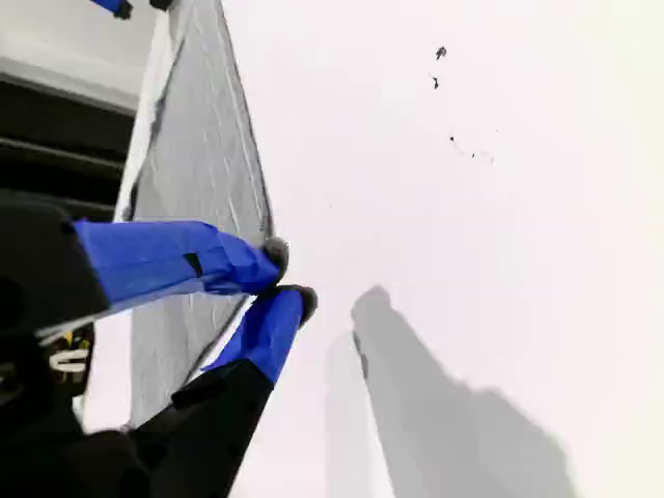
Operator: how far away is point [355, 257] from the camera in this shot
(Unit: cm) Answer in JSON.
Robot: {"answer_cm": 15.6}
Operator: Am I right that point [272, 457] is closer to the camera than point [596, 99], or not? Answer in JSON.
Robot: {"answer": false}
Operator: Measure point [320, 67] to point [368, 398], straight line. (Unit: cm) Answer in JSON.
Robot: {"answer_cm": 13.1}
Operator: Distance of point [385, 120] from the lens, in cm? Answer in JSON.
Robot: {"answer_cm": 15.2}
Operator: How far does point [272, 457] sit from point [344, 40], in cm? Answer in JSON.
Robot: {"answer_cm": 16.4}
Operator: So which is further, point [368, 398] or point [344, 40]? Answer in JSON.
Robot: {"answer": "point [344, 40]"}
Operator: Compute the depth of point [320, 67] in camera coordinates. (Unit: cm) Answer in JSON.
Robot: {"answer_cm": 19.3}
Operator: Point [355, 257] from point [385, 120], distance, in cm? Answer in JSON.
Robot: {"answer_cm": 4.6}
